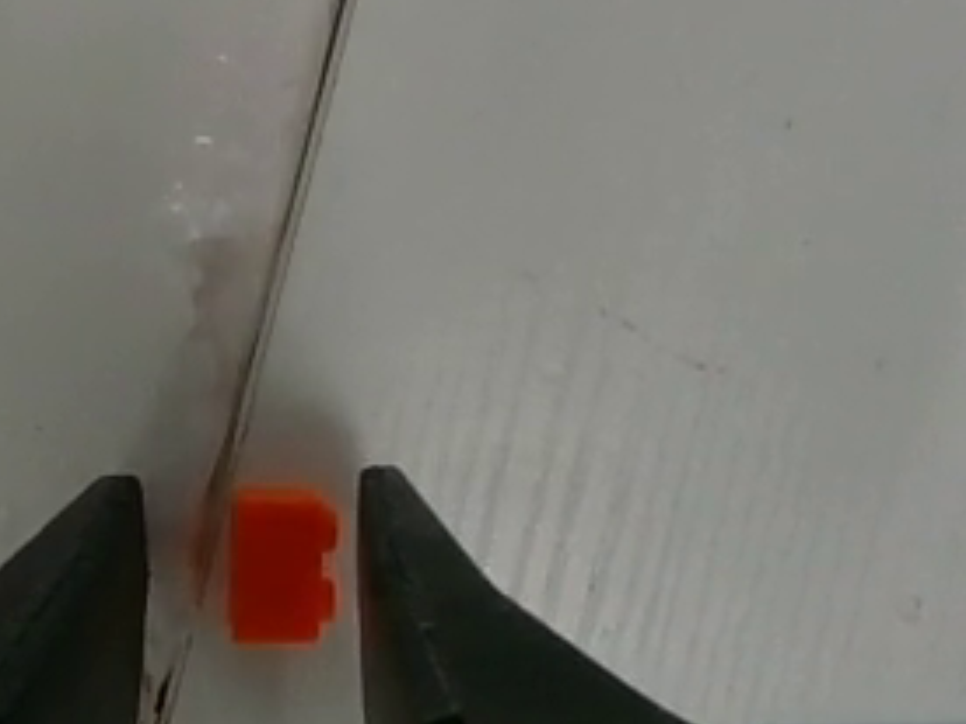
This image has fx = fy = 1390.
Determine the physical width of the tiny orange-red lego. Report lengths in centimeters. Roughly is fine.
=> 1 cm.
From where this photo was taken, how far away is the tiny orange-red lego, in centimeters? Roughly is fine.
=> 15 cm.
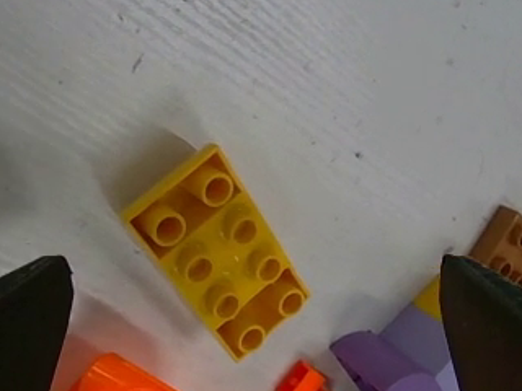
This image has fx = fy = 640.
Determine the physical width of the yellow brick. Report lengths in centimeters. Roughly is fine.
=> 3 cm.
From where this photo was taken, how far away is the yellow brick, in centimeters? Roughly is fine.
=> 18 cm.
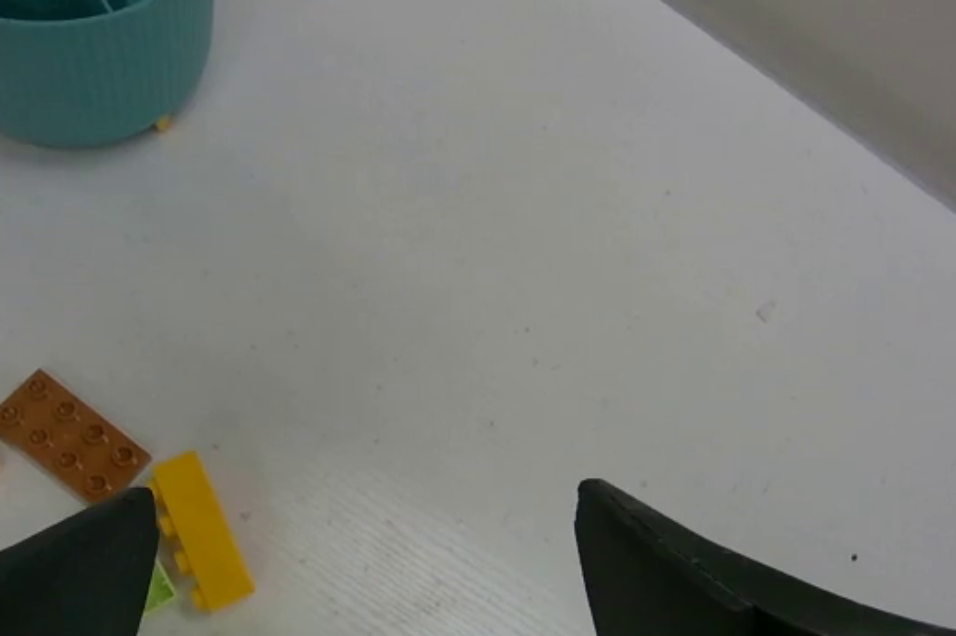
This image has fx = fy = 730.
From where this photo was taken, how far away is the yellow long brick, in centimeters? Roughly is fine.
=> 29 cm.
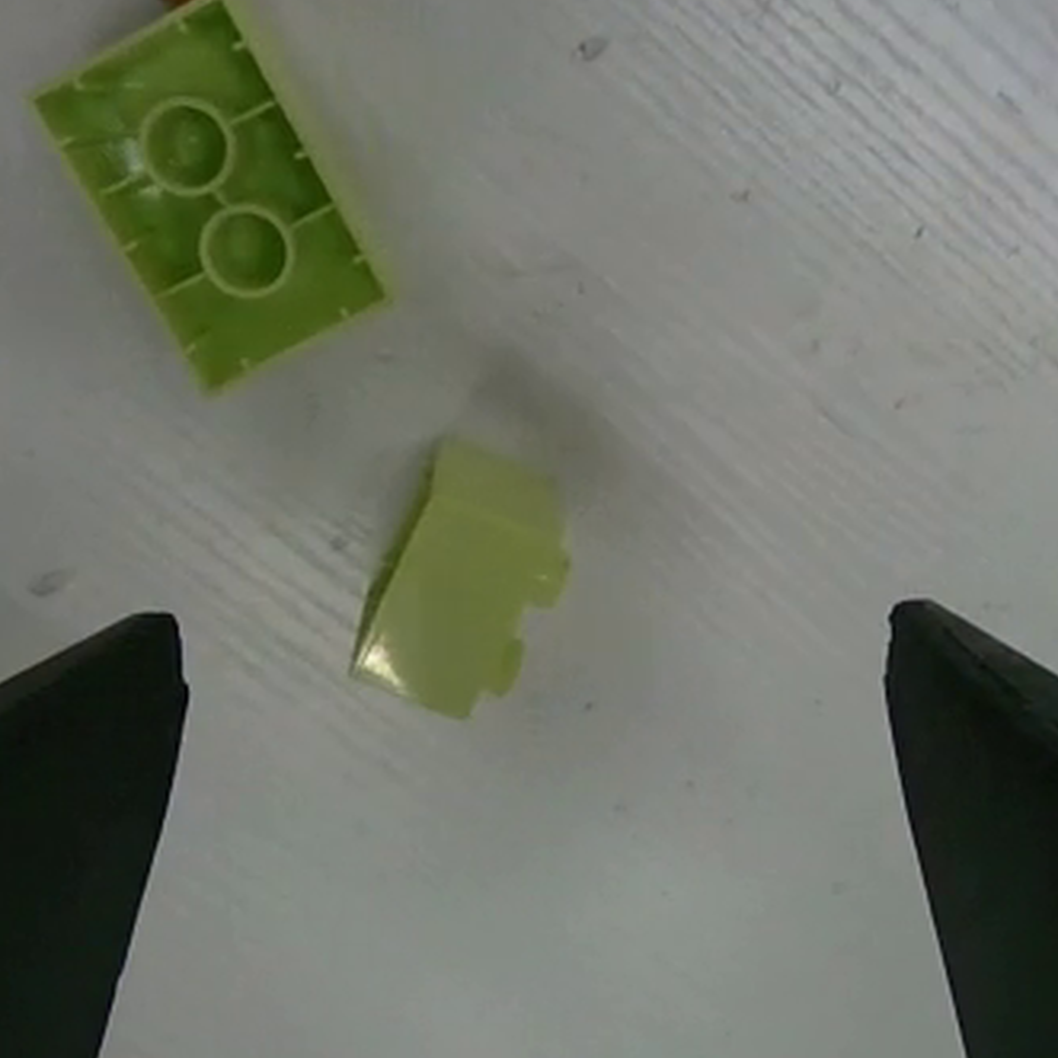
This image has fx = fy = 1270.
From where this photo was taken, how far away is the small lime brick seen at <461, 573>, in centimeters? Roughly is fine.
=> 18 cm.
